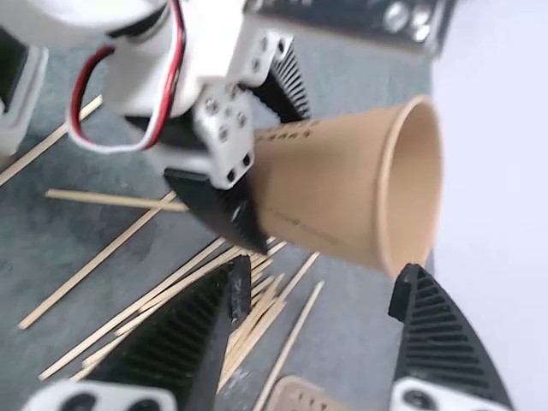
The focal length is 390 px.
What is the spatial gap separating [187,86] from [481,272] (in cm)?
47.9

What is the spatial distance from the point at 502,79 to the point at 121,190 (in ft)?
1.545

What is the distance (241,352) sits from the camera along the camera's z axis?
0.371 m

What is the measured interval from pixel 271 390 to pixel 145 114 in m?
0.336

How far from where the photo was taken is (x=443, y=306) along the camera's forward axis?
10.3 centimetres

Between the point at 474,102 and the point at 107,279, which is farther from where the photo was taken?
the point at 474,102

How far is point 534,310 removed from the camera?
433mm

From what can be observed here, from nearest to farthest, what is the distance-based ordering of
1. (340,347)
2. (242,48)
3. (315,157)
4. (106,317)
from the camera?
(242,48), (315,157), (106,317), (340,347)

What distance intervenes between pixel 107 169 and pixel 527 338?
1.543ft

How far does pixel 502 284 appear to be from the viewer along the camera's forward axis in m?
0.463

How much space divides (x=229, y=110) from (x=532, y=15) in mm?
507

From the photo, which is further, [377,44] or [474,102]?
[474,102]

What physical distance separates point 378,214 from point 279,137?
6.5 cm

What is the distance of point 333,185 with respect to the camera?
0.461 feet

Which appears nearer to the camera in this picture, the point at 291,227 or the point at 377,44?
the point at 377,44

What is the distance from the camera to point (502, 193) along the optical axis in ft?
1.562

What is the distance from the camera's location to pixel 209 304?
108 mm

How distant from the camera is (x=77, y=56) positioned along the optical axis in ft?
1.000

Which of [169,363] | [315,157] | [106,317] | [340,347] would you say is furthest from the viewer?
[340,347]

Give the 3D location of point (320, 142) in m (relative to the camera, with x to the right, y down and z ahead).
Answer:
(0.020, -0.023, 0.151)

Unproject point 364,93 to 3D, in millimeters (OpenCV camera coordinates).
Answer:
(131, -152, 544)

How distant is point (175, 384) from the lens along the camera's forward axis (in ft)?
0.266

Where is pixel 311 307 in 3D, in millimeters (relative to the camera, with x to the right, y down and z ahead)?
(46, 118, 437)
